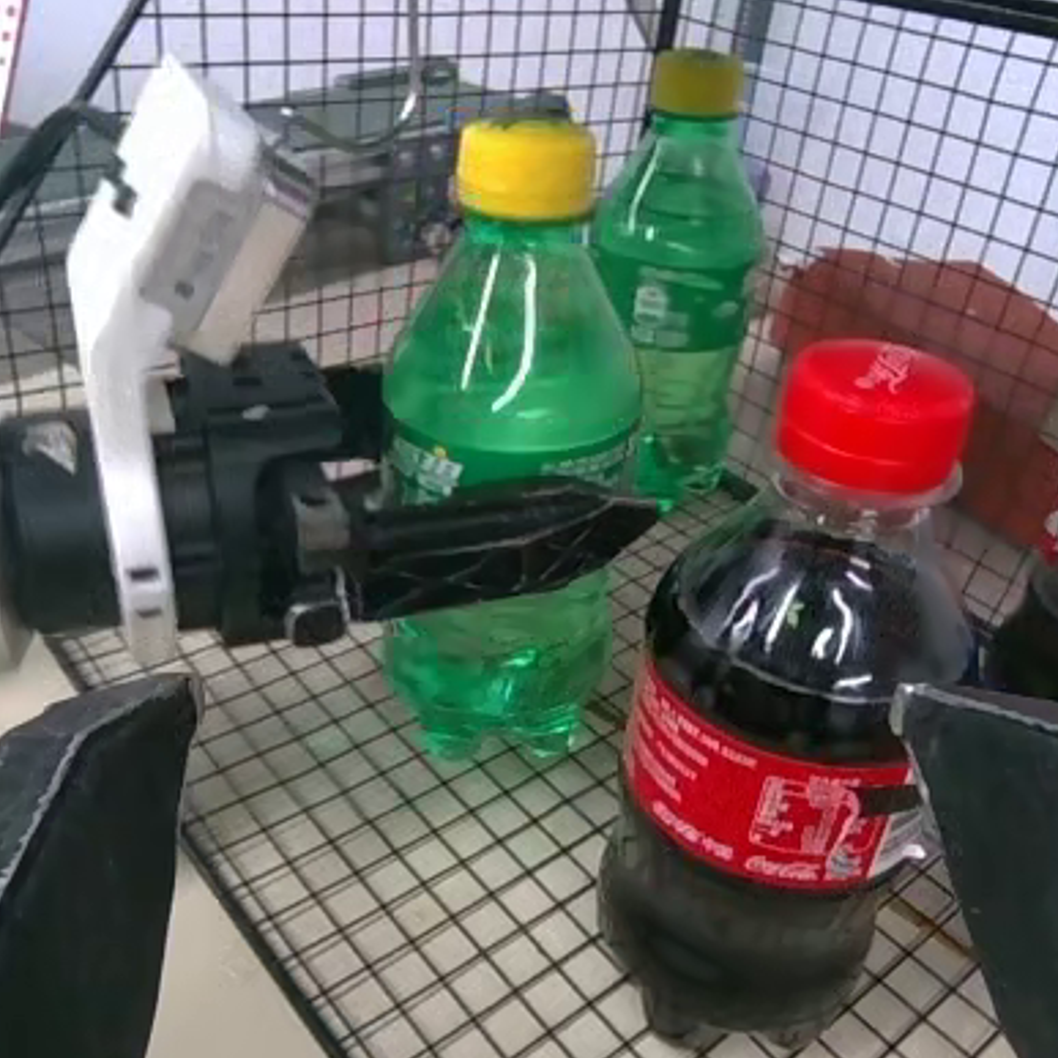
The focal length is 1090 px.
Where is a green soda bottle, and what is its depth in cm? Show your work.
Location: (679, 222)
Opposite edges: (677, 50), (677, 498)
Span in the image = 498 − 50 = 448 px
Physical span ≈ 15.6 cm
Distance = focal length × physical span ÷ span in the image = 1090 × 15.6 ÷ 448 = 38.0 cm
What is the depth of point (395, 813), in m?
0.29
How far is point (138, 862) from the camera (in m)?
0.08
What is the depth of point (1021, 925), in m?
0.08
